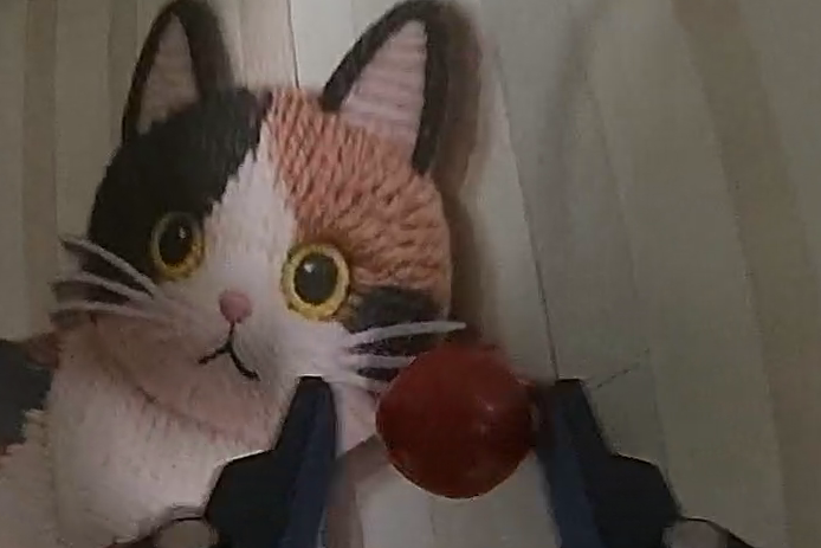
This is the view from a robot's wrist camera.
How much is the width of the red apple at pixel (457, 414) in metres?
The real-world width of the red apple at pixel (457, 414) is close to 0.026 m.
